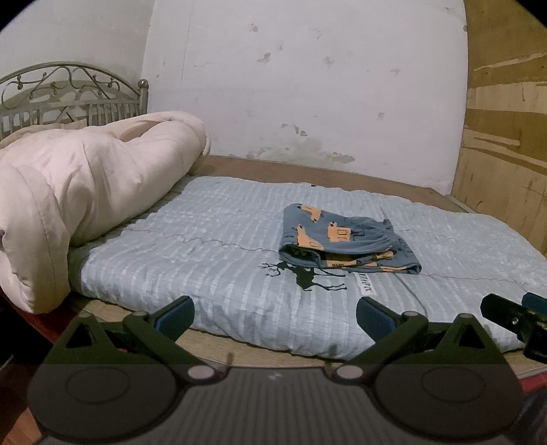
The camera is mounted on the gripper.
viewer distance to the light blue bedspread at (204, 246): 0.4 m.
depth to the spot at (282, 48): 1.3 m.
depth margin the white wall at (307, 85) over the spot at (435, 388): 1.3 m.
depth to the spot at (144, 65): 1.4 m.
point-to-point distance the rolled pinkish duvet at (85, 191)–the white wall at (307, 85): 1.5 m.
